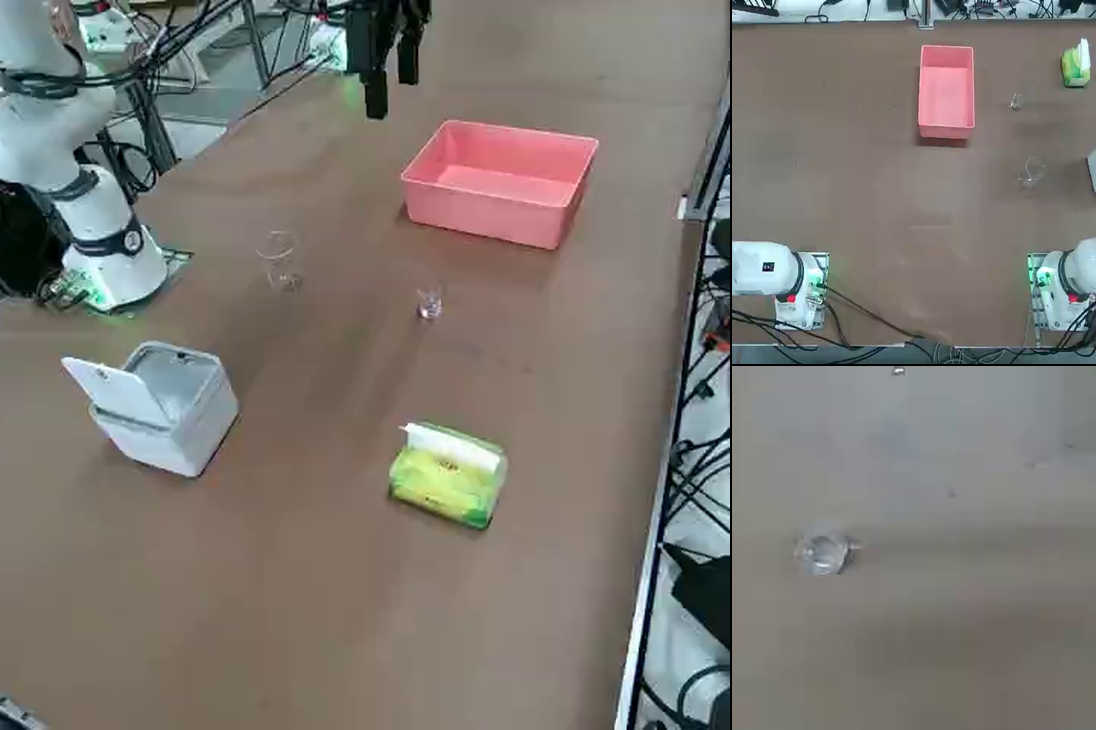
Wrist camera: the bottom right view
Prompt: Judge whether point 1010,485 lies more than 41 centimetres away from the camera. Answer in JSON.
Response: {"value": true}

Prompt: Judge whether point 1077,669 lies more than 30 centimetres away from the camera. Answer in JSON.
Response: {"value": true}

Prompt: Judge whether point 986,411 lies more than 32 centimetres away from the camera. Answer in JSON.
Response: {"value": true}

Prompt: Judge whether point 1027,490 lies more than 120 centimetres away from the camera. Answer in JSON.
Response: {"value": false}

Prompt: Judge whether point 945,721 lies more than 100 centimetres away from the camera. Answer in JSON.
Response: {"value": false}

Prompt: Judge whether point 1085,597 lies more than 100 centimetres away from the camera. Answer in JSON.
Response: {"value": false}

